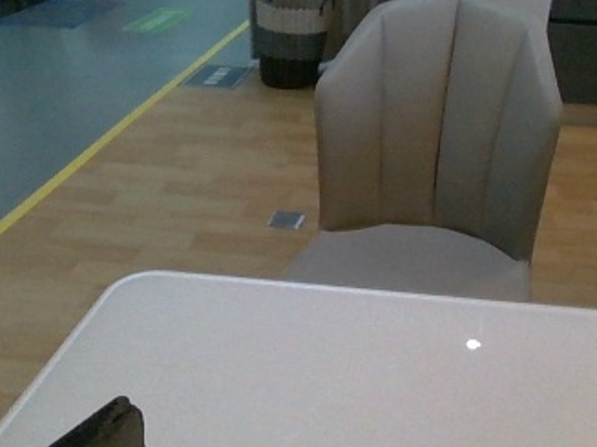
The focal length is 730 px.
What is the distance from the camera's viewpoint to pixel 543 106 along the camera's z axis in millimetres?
1090

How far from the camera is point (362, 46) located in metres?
1.178

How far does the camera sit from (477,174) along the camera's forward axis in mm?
1236

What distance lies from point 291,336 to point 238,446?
0.163 metres

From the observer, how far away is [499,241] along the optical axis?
1.261 metres

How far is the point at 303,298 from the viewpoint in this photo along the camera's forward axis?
2.576 feet

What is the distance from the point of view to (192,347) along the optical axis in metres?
0.716

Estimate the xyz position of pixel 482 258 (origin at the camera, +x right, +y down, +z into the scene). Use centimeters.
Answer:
(33.5, 6.3, 129.8)

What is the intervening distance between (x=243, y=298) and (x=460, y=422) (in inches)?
11.35

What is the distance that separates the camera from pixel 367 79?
3.906 feet

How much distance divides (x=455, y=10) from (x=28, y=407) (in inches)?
34.12

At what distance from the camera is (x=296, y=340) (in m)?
0.719

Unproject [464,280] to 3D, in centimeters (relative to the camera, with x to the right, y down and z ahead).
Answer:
(28.7, 9.8, 123.5)

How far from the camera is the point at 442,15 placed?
1.164m

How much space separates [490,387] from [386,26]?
710mm

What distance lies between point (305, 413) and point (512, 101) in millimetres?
715

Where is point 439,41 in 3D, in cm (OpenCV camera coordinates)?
(22.6, -29.1, 116.9)
